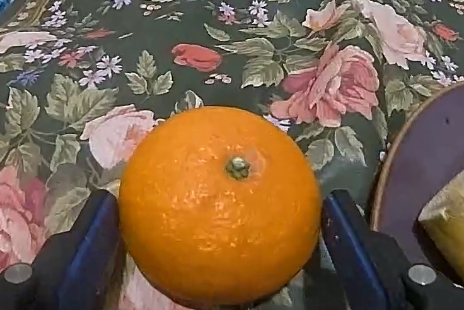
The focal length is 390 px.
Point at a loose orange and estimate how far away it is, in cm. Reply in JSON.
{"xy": [222, 216], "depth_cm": 10.0}
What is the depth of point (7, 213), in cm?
13.3
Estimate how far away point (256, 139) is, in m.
0.12
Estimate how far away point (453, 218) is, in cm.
11.9
